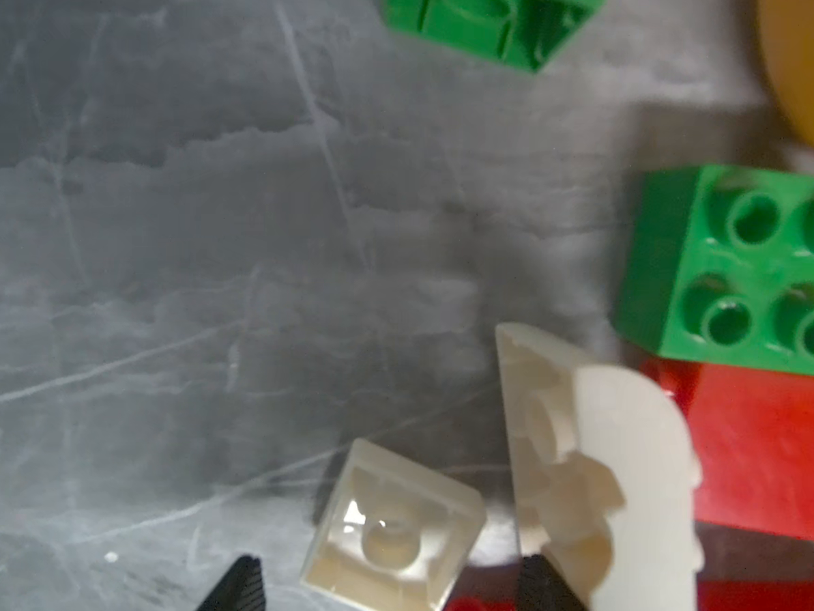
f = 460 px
Explaining to a person looking back at the camera: is the small cream lego seen at (393, 531) on their left or right relative to the curved lego seen at (636, 510)?
1. left
2. right
2. right
If the curved lego seen at (636, 510) stays put and the small cream lego seen at (393, 531) is nudged sideways toward it, is the small cream lego seen at (393, 531) nudged right or left?
1. right
2. left
1. right
If you moved straight from the lens to each object at the same pace, which trip, to the small cream lego seen at (393, 531) or the curved lego seen at (636, 510), would be slower?
1. the curved lego
2. the small cream lego
2. the small cream lego
Suppose you list the objects from nearest to farthest relative to the camera. Is the small cream lego seen at (393, 531) listed later than the curved lego seen at (636, 510)?
1. no
2. yes
2. yes
